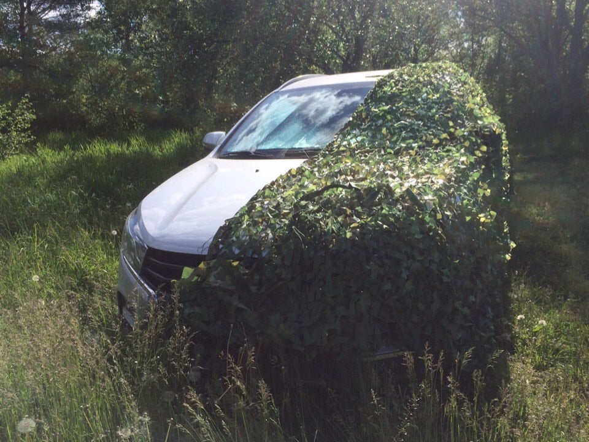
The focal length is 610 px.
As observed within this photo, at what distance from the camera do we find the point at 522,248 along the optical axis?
5512 mm

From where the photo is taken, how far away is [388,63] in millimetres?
12359

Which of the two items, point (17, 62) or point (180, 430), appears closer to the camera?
point (180, 430)

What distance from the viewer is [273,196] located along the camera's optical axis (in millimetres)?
3135

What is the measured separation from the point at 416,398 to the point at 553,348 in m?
1.56

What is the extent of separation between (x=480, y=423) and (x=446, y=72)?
11.3 feet

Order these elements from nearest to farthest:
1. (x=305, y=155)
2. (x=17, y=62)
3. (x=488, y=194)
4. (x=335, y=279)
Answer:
1. (x=335, y=279)
2. (x=488, y=194)
3. (x=305, y=155)
4. (x=17, y=62)

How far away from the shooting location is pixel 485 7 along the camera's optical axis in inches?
492

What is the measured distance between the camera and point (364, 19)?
11719mm

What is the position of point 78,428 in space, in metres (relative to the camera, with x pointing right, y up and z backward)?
(-0.97, -0.93, -2.73)

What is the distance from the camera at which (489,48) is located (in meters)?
16.3

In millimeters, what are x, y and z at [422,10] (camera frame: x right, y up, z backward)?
(2642, 4340, -12578)

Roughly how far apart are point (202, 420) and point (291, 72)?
927 centimetres

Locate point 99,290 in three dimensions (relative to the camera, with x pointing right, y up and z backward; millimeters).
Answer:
(-1493, -532, -4652)

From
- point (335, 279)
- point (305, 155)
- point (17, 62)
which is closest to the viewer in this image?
point (335, 279)

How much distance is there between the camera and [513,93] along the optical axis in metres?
12.4

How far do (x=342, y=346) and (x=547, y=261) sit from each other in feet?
10.4

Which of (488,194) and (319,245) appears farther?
(488,194)

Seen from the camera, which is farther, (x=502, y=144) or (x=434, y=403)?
(x=502, y=144)

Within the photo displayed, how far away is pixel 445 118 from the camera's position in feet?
13.5

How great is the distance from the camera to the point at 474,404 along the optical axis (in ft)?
9.50

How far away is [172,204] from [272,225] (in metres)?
1.11

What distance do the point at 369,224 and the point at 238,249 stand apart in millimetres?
613
